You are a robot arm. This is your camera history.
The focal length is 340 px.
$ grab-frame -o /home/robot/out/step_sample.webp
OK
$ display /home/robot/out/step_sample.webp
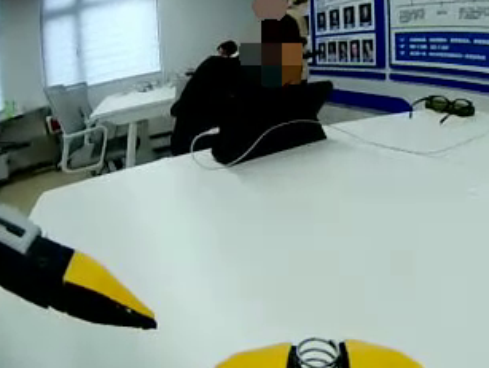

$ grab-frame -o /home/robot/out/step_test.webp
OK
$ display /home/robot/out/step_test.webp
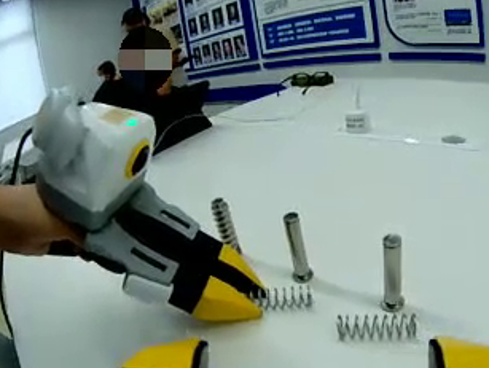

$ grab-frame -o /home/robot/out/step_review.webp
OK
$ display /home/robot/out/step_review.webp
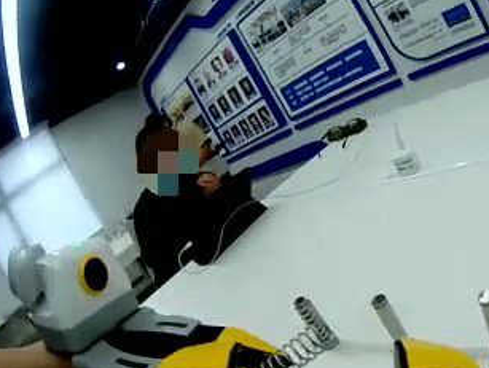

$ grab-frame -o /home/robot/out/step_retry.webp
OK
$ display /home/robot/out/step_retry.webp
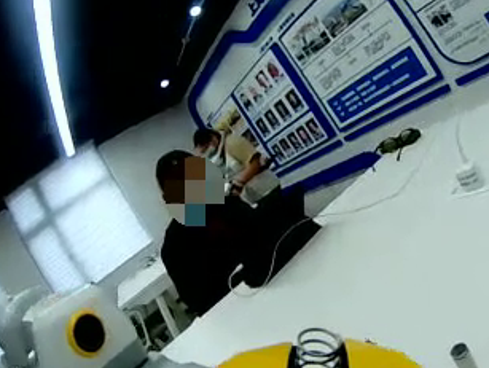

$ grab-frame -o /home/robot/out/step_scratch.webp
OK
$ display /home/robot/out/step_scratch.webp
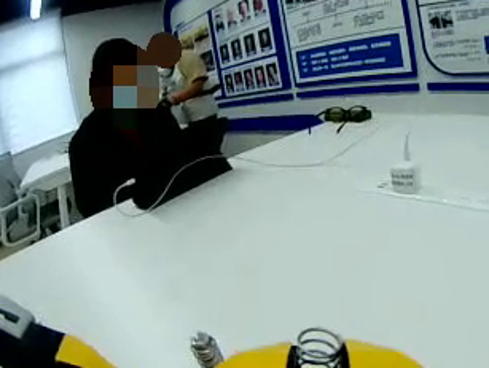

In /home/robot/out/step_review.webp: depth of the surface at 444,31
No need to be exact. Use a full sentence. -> The picture puts the surface at 444,31 at a depth of 1.69 metres.
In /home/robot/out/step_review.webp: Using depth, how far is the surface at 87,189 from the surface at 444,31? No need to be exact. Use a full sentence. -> A string stretched from the surface at 87,189 to the surface at 444,31 would measure 4.57 metres.
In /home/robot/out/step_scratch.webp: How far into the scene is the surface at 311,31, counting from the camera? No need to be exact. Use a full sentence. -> The estimated depth of the surface at 311,31 from the camera is 2.53 metres.
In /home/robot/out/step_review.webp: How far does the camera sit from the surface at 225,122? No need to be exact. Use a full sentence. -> In camera coordinates, the surface at 225,122 has a depth of 3.83 metres.
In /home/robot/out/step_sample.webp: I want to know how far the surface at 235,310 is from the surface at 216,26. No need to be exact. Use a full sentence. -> In the real scene, the surface at 235,310 and the surface at 216,26 are separated by 4.76 metres, point to point.
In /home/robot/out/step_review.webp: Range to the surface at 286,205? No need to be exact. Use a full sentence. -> The distance between the camera and the surface at 286,205 comes out to 0.79 metres.
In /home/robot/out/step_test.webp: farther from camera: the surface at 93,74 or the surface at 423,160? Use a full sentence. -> Between the surface at 423,160 and the surface at 93,74, the one that lies farther from the camera is the surface at 93,74.
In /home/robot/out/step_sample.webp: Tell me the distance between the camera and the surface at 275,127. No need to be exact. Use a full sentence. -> In camera coordinates, the surface at 275,127 has a depth of 0.60 metres.
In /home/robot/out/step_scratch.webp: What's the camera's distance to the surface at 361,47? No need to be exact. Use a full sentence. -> The z-distance from the camera to the surface at 361,47 is 2.23 metres.
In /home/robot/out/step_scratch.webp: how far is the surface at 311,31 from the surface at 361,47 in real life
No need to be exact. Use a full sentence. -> The estimated distance from the surface at 311,31 to the surface at 361,47 is 0.50 metres.
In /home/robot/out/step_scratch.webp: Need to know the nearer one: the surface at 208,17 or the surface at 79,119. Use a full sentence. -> Of the surface at 208,17 and the surface at 79,119, the camera is closer to the surface at 208,17.
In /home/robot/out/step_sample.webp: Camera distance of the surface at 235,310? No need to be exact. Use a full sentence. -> Looking through the camera, the surface at 235,310 is about 0.24 metres away.
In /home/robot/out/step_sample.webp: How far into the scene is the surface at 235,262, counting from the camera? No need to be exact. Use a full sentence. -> The camera is separated from the surface at 235,262 by 0.30 metres.
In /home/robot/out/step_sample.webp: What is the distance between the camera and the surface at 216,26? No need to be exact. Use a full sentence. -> The depth of the surface at 216,26 is 4.38 metres.
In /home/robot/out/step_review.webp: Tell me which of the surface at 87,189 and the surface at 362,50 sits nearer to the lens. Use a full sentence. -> Of the surface at 87,189 and the surface at 362,50, the camera is closer to the surface at 362,50.
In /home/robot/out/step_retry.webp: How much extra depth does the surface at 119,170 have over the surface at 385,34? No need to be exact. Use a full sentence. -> Subtracting the depth of the surface at 385,34 from that of the surface at 119,170 gives 2.63 metres.
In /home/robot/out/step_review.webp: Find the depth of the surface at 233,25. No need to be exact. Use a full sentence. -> Seen from the camera, the surface at 233,25 lies at a depth of 2.96 metres.
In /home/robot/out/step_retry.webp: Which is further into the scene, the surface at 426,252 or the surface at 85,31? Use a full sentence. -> Between the surface at 426,252 and the surface at 85,31, the more distant from the lens is the surface at 85,31.
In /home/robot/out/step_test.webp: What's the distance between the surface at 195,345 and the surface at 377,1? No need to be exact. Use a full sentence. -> The surface at 195,345 and the surface at 377,1 are 2.45 metres apart.
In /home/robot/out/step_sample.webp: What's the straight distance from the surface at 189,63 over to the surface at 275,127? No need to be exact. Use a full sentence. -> A straight line from the surface at 189,63 to the surface at 275,127 would be 4.22 metres long.
